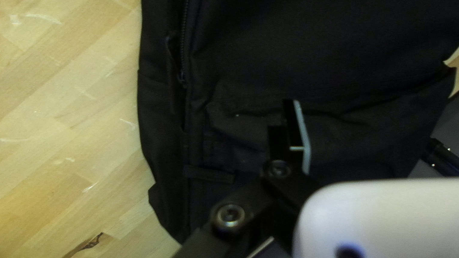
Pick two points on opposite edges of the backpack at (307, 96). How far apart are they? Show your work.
Real size ≈ 31.9 cm
Endpoints: (137, 96), (447, 96)
Apparent size = 447 - 137 = 310 px
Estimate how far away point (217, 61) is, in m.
0.261
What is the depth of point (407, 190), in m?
0.077
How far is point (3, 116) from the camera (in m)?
0.286
